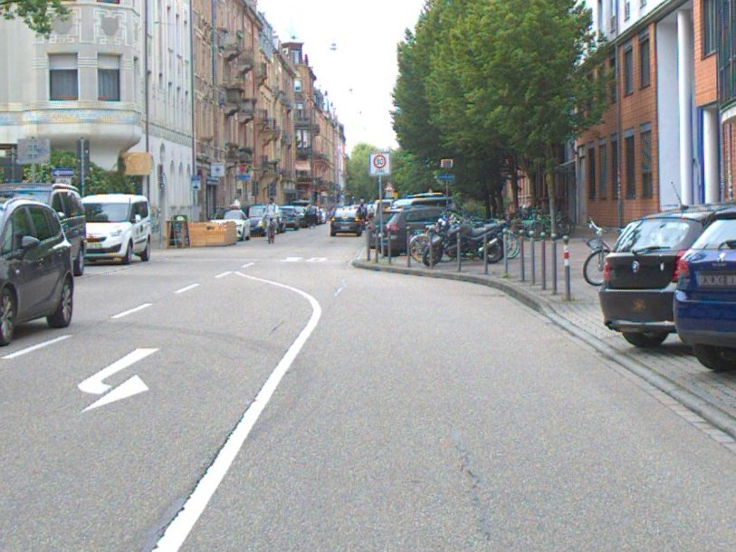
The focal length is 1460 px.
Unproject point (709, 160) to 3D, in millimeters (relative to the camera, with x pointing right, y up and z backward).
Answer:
(10056, 3233, -42667)

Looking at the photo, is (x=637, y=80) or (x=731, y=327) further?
(x=637, y=80)

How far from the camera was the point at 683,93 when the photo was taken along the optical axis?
46.2 meters

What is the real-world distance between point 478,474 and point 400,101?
68.5m

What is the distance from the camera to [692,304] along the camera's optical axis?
40.0ft

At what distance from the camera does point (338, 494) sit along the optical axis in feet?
25.5

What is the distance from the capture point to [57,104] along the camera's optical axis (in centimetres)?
5643

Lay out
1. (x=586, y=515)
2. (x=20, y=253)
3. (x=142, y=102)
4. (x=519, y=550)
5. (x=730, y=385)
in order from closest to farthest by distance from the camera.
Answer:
(x=519, y=550) < (x=586, y=515) < (x=730, y=385) < (x=20, y=253) < (x=142, y=102)

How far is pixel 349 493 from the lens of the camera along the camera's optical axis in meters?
7.75

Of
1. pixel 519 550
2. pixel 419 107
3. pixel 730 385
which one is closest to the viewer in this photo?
pixel 519 550

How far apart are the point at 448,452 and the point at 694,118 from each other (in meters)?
42.5

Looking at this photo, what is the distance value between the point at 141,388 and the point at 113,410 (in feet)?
4.19

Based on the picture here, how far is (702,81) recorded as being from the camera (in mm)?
41854

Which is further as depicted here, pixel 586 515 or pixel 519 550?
pixel 586 515

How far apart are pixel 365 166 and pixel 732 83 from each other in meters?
12.0

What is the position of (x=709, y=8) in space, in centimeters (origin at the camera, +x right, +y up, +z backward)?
(987, 738, -4168)

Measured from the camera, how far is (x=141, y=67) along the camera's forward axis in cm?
6445

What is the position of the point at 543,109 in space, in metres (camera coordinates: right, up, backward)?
(6.34, 5.74, -52.33)

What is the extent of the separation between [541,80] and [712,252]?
40.6m

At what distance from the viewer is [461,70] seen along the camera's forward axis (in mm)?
52118

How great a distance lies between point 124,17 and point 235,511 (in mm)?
51913

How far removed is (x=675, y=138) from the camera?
49808 mm
